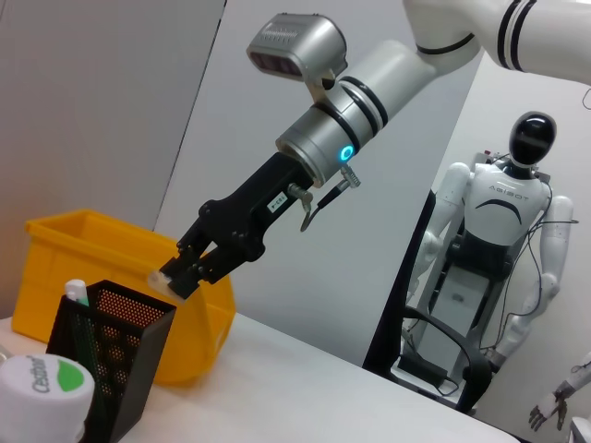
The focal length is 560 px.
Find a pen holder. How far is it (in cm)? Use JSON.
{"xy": [115, 336], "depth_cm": 42.9}
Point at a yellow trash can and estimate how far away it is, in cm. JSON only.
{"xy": [85, 245], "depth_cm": 55.0}
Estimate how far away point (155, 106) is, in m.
0.795
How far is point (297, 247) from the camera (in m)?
0.899
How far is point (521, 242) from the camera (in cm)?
231.9
